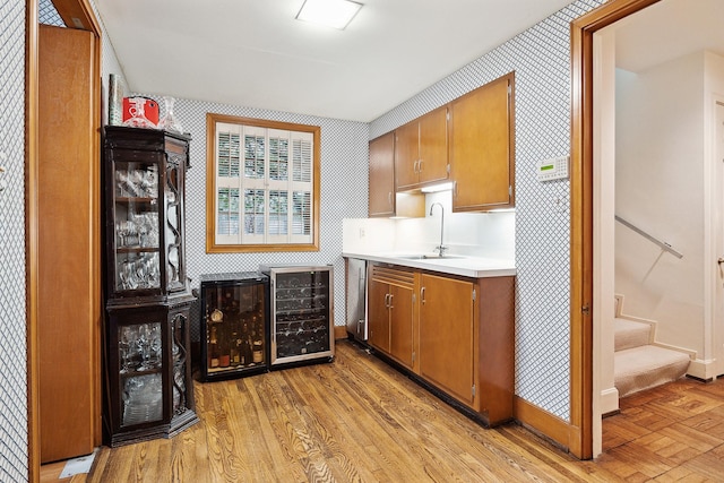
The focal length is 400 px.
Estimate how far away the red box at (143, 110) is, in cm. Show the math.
Edge pixels: (121, 111), (160, 111)
Actual size ≈ 23.0 cm
Size in the image = 160 - 121 = 39 px
Depth = focal length * actual size / size in the image = 400 * 23.0 / 39 = 235.9 cm
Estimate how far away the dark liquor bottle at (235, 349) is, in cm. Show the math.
Edge pixels: (235, 329), (235, 366)
Actual size ≈ 31.4 cm
Size in the image = 366 - 329 = 37 px
Depth = focal length * actual size / size in the image = 400 * 31.4 / 37 = 339.5 cm
